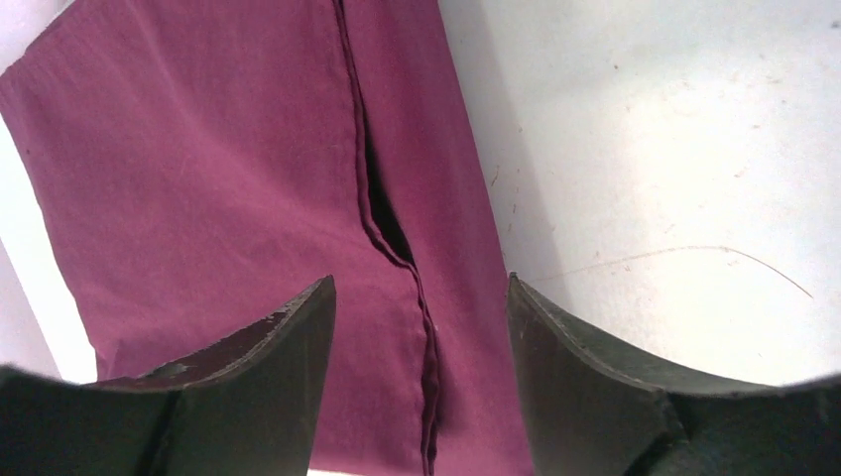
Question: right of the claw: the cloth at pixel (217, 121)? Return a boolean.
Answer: false

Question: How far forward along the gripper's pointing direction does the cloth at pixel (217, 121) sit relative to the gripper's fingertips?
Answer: Roughly 9.9 cm ahead of the tips.

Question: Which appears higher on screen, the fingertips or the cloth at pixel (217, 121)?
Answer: In the image, the cloth at pixel (217, 121) appears higher than the fingertips.

